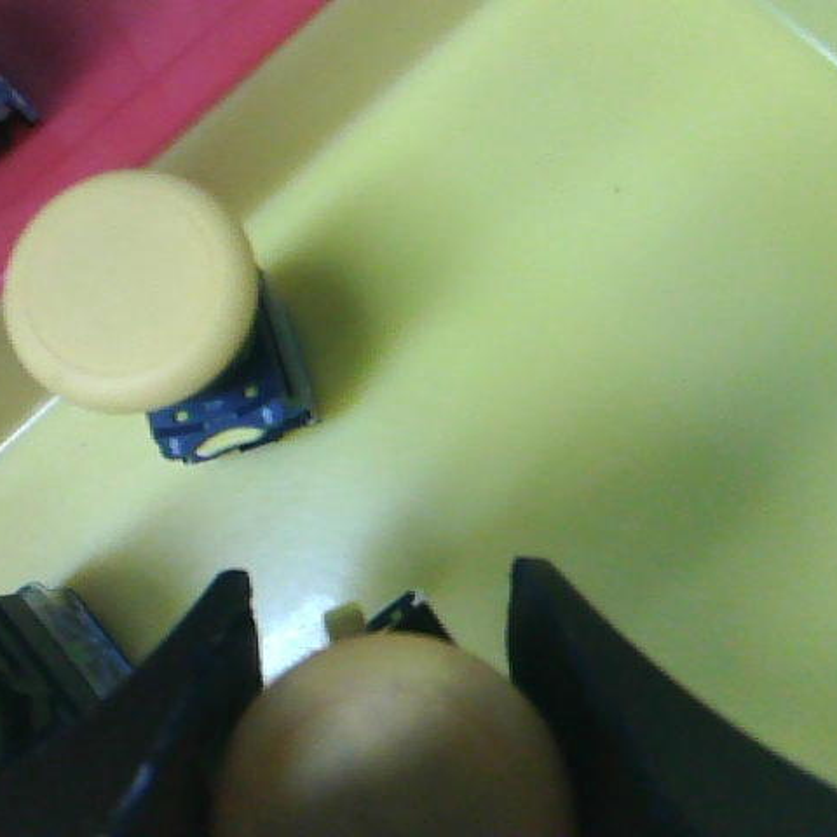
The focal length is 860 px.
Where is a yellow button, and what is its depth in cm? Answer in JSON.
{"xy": [131, 278], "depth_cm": 13.0}
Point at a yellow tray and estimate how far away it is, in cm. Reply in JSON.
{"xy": [600, 253], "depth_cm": 20.1}
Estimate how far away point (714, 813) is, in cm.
6.1
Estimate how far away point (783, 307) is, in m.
0.193
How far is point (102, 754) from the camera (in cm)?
7.2
